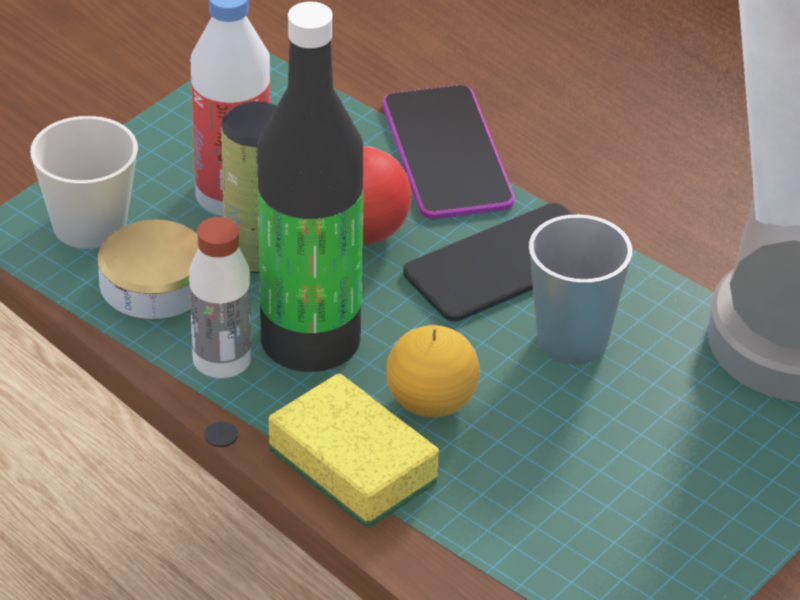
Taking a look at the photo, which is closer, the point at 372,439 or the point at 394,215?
the point at 372,439

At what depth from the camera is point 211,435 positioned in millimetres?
1978

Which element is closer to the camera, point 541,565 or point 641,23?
point 541,565

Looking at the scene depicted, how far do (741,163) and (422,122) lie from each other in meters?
0.26

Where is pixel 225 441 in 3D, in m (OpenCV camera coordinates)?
(-0.127, 0.103, 1.973)

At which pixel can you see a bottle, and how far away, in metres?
(310, 210), 1.926 metres

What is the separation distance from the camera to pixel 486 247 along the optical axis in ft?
6.99

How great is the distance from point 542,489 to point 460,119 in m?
0.42

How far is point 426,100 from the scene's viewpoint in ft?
7.44

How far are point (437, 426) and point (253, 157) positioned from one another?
245 millimetres

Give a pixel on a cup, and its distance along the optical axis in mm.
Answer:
(577, 285), 1976 mm

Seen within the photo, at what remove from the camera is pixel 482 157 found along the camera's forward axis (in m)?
2.21

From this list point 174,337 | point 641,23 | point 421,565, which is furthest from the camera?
point 641,23

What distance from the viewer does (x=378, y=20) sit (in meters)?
2.36

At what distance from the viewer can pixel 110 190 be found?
2.09 metres

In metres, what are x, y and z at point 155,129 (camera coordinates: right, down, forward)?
(-0.202, -0.141, 2.243)

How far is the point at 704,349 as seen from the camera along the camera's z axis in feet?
6.76

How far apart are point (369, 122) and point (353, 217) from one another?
0.32 metres

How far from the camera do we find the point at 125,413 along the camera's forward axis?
3101 millimetres
